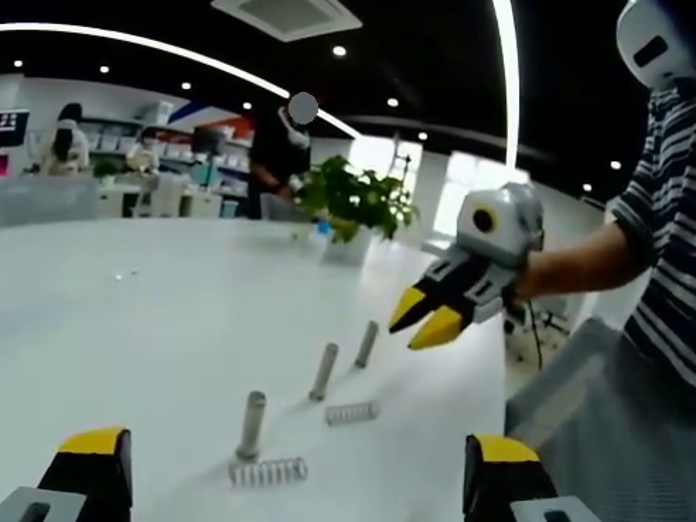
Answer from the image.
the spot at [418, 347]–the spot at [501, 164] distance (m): 5.23
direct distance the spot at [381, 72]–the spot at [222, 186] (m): 3.05
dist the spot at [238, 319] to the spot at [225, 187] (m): 4.74
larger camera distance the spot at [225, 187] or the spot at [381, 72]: spot at [225, 187]
